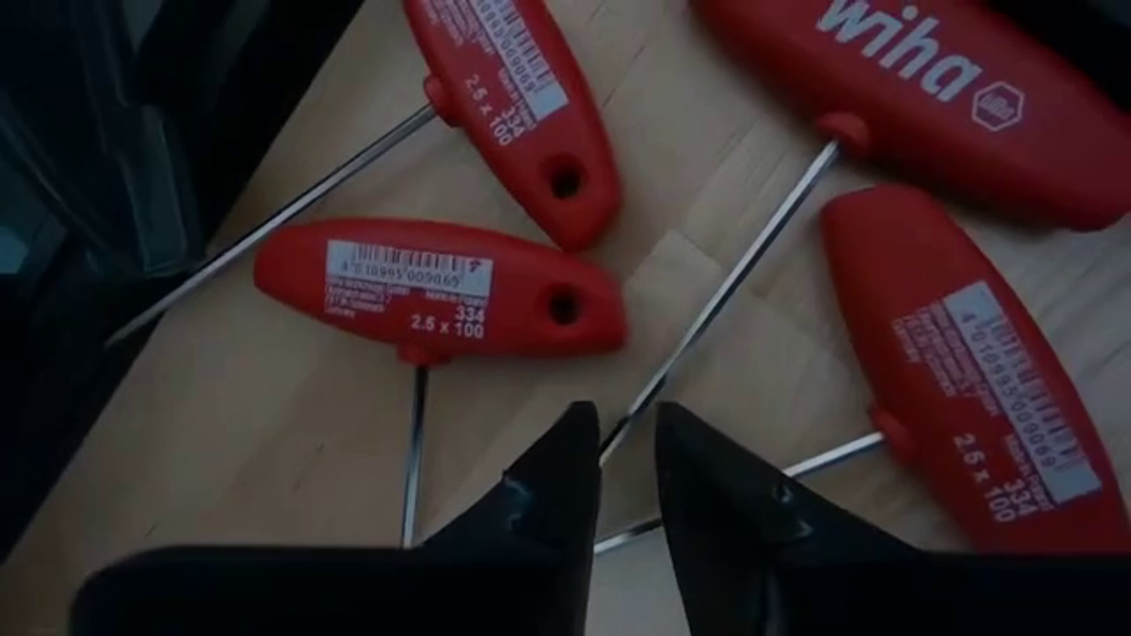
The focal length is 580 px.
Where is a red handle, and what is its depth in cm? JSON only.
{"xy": [504, 87], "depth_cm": 10.3}
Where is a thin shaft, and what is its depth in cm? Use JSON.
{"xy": [375, 151], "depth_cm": 12.0}
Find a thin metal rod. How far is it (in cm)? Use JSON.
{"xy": [842, 453], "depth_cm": 10.3}
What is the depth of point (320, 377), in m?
0.13
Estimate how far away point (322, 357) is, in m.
0.13
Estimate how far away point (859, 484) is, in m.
0.10
